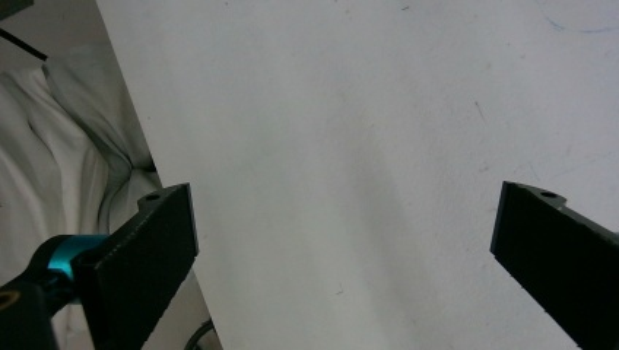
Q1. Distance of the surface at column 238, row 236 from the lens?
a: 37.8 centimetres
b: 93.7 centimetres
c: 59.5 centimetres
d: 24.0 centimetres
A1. d

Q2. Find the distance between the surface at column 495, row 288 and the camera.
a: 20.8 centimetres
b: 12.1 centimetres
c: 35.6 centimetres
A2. a

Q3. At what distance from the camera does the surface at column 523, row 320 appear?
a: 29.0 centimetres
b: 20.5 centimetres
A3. b

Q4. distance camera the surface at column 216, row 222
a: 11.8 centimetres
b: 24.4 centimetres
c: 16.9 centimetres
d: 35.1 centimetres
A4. b

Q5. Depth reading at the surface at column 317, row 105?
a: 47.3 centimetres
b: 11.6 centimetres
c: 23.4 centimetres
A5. c

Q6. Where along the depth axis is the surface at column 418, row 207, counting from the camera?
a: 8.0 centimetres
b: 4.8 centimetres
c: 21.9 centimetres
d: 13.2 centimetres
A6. c

